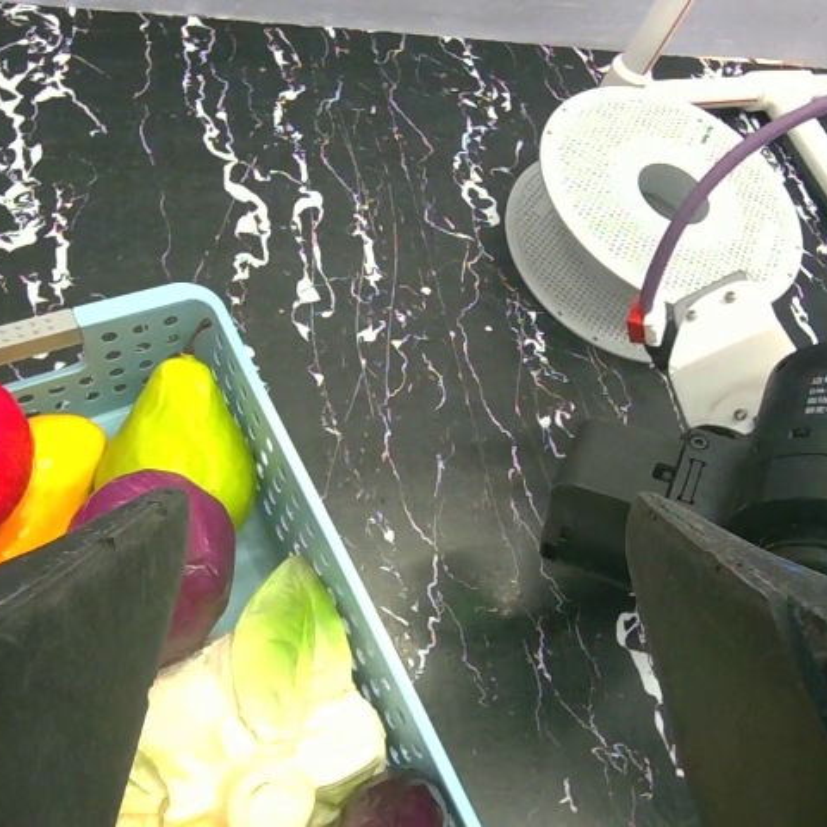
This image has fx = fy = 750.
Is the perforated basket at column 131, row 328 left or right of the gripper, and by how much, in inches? 5.2 in to the left
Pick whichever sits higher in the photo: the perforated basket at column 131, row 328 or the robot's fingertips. the perforated basket at column 131, row 328
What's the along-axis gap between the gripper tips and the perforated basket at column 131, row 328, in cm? 17.4 cm
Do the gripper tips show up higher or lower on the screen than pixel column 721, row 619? higher
